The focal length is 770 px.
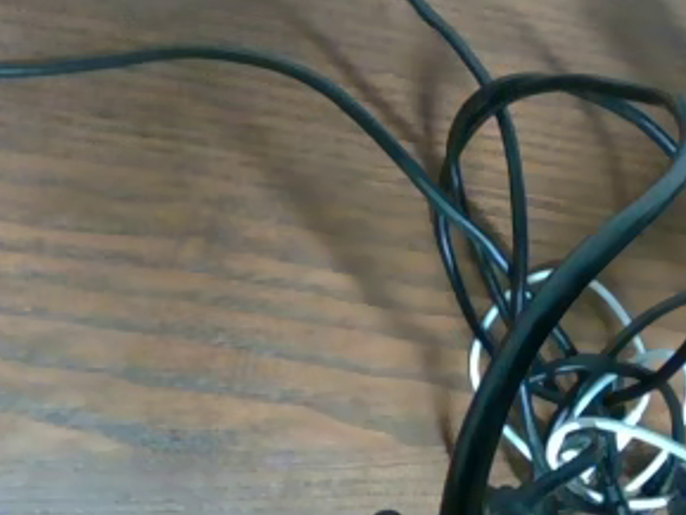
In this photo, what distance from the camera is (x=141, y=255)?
0.26 m

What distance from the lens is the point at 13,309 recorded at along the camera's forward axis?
252mm

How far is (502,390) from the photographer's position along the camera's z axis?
3.69 inches

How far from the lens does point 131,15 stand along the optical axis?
27.4 centimetres

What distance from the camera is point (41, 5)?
26.8 centimetres

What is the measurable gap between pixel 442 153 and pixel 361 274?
2.23 inches

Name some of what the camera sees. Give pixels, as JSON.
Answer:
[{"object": "black cable", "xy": [589, 262]}]

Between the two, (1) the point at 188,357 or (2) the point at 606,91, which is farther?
(2) the point at 606,91

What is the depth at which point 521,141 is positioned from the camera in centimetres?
30.0

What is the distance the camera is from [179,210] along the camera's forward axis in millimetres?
267

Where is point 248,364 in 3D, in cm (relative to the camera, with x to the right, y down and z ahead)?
(-3.1, 3.6, 26.4)

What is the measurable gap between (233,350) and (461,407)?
0.08 metres

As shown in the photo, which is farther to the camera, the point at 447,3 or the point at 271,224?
the point at 447,3

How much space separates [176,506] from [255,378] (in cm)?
4.7

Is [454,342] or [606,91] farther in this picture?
[606,91]

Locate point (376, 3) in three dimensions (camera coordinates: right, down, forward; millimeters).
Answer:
(13, -96, 295)

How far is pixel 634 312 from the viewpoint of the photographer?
0.30 metres

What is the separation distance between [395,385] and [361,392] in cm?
1.2
